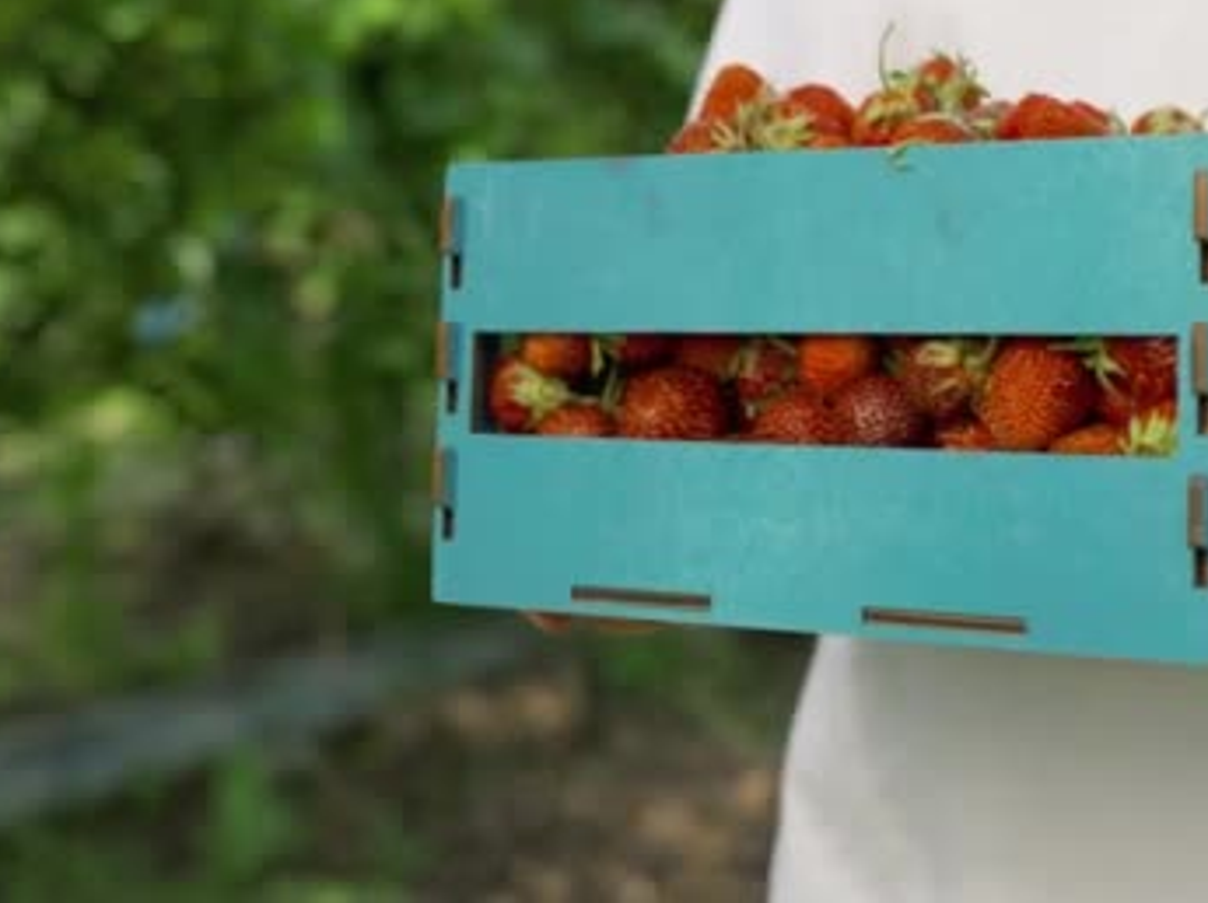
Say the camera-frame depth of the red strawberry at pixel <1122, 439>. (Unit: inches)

47.0 inches

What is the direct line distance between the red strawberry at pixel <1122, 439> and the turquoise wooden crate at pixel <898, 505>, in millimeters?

77 millimeters

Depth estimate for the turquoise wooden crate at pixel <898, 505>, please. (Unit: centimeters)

121.0 centimeters

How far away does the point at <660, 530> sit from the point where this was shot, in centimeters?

126.3 centimeters

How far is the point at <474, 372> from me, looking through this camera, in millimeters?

1322 millimeters

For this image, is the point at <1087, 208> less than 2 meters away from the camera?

yes

